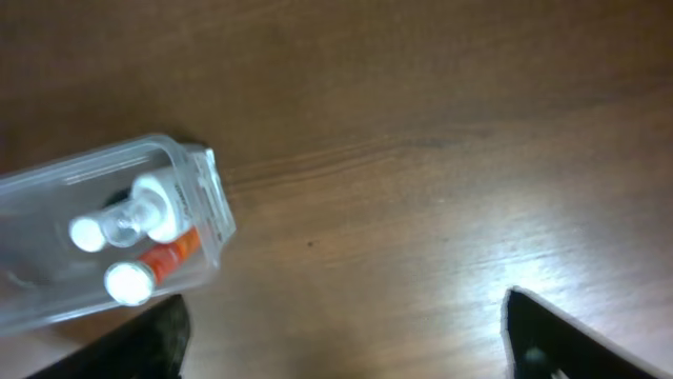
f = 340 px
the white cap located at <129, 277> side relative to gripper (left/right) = left
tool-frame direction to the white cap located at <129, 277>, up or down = down
